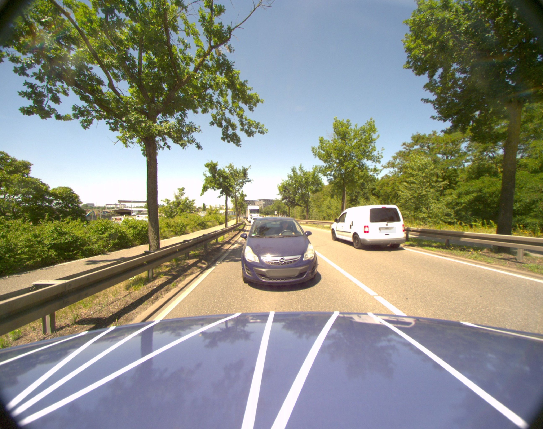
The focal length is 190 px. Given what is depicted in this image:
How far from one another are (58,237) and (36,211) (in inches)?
326

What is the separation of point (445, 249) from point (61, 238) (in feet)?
44.4

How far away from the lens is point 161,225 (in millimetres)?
12578

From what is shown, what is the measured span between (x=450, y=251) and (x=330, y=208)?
33.4 m

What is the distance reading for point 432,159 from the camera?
2105 cm

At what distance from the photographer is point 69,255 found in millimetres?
6246

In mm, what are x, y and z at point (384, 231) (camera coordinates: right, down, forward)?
(3571, 466, 6110)

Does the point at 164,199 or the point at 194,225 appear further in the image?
the point at 164,199

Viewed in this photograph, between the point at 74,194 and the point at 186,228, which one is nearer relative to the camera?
the point at 74,194

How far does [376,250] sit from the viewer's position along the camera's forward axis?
21.0ft

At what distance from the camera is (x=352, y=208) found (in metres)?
43.0

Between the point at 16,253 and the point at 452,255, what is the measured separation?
1280cm

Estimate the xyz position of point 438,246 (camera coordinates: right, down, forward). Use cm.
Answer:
(714, 128, 821)

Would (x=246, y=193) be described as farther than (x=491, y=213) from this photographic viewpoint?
Yes

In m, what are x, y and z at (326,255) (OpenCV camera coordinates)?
(2.13, 1.52, 7.51)

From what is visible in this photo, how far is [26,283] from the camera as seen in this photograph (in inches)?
175

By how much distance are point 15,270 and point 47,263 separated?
762mm

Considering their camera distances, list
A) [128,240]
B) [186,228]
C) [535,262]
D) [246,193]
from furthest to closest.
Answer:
1. [246,193]
2. [186,228]
3. [128,240]
4. [535,262]

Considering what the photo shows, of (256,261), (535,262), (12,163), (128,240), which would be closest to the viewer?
(256,261)

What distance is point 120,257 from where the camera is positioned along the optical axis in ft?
23.9

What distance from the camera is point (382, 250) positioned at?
6219mm

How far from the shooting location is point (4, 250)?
4640 mm

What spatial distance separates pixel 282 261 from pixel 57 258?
7.12 meters
